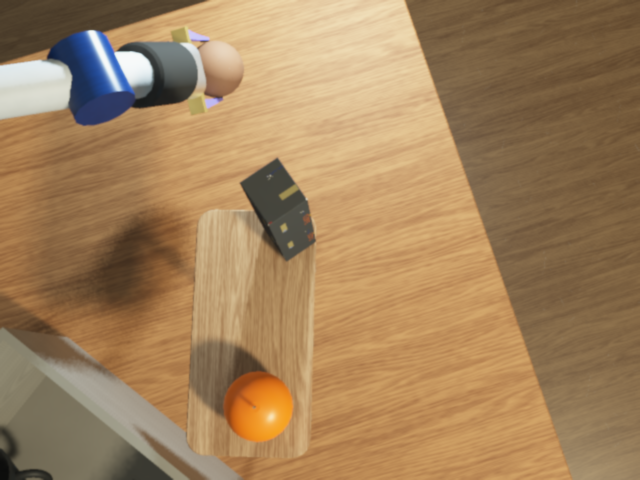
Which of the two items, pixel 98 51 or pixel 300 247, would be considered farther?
pixel 300 247

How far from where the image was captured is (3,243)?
115.4 centimetres

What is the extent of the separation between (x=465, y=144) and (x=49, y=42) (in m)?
1.018

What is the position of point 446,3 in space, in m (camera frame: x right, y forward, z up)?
(0.301, 1.974, 0.562)

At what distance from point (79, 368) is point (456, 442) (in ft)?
1.610

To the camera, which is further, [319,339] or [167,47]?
[319,339]

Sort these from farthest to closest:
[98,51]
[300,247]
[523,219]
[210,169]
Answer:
[523,219] > [210,169] > [300,247] > [98,51]

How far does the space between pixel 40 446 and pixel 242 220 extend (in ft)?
1.544

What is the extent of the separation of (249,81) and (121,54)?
1.263 ft

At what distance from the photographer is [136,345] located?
3.690 feet

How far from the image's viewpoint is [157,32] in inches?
47.24

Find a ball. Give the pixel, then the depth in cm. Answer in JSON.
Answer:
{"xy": [220, 68], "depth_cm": 96.5}

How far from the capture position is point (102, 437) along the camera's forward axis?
1103mm

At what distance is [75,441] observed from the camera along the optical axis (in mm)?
1103

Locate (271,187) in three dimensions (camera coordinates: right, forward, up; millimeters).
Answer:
(-39, 673, 43)

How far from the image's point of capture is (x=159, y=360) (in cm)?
112.0

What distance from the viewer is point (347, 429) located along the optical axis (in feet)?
3.602

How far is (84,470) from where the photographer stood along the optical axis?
1.096 meters
